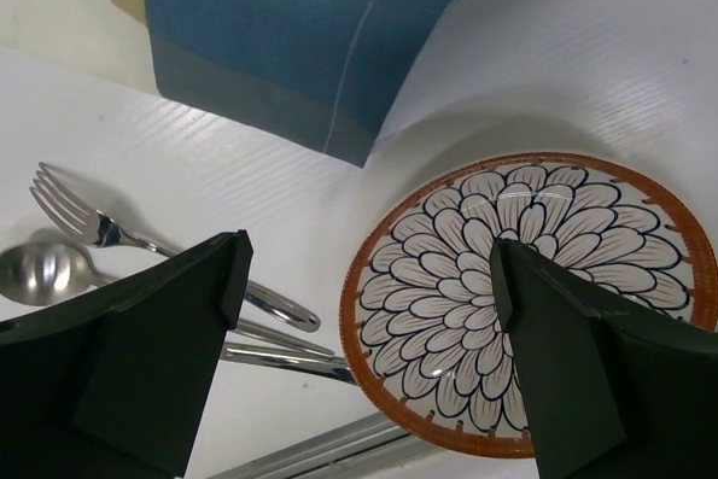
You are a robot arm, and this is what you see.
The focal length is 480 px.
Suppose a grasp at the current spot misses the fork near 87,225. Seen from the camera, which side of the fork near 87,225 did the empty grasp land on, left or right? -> right
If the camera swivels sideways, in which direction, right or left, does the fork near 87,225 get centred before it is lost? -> left
